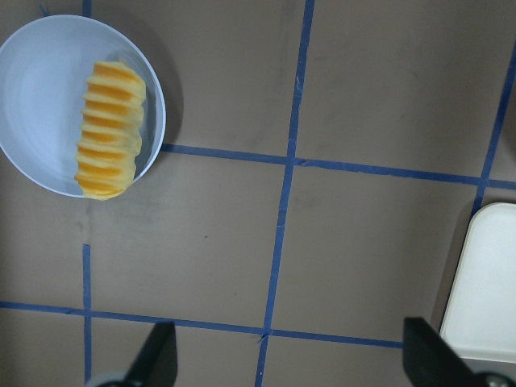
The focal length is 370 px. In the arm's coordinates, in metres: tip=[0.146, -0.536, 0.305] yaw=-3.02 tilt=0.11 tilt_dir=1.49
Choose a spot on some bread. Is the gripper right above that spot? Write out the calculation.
Bread: pixel (110, 143)
Going straight down, the gripper lands at: (275, 191)
Error right in the picture ≈ -0.177 m
Error up in the picture ≈ 0.066 m
Picture right, in the arm's axes = (cos(yaw), sin(yaw)) = (cos(-3.02), sin(-3.02)) = (-0.993, -0.121)
Picture up, in the arm's axes = (-sin(yaw), cos(yaw)) = (0.121, -0.993)
Move = error right · picture right + error up · picture up = -0.177 · (-0.993, -0.121) + 0.066 · (0.121, -0.993) = (0.184, -0.044) m
New position = tip + move = (0.146, -0.536) + (0.184, -0.044) = (0.330, -0.580) m
Distance to move = √(0.184² + (-0.044)²) = 0.189 m
Lined up (within 0.02 m)? 0.189 ≥ 0.02, so no
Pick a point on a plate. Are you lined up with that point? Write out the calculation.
Plate: pixel (49, 56)
Going straight down, the gripper lands at: (275, 191)
Error right in the picture ≈ -0.254 m
Error up in the picture ≈ 0.161 m
Picture right, in the arm's axes = (cos(yaw), sin(yaw)) = (cos(-3.02), sin(-3.02)) = (-0.993, -0.121)
Picture up, in the arm's axes = (-sin(yaw), cos(yaw)) = (0.121, -0.993)
Move = error right · picture right + error up · picture up = -0.254 · (-0.993, -0.121) + 0.161 · (0.121, -0.993) = (0.272, -0.129) m
New position = tip + move = (0.146, -0.536) + (0.272, -0.129) = (0.418, -0.665) m
Distance to move = √(0.272² + (-0.129)²) = 0.301 m
Lined up (within 0.02 m)? 0.301 ≥ 0.02, so no
